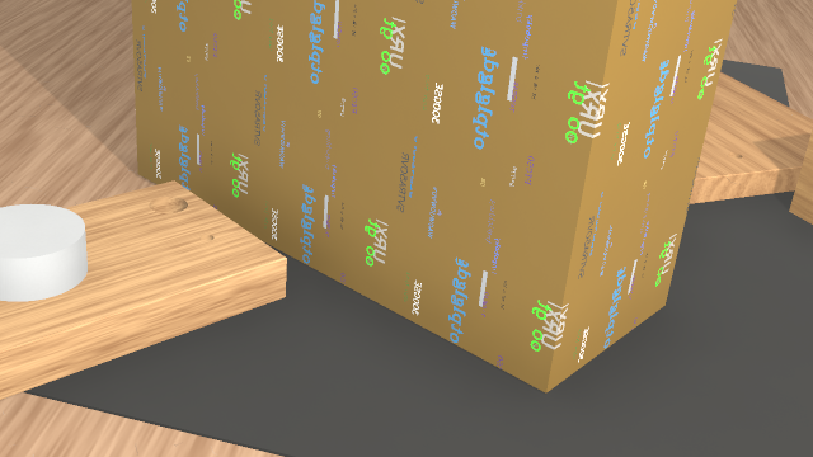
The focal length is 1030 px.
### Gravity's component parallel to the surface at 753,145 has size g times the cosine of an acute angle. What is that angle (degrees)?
90

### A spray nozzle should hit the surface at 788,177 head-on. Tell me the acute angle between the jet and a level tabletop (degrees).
0

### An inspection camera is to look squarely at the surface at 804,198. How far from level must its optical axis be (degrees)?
0

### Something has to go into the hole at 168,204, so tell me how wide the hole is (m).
0.017

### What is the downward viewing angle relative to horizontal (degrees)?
27

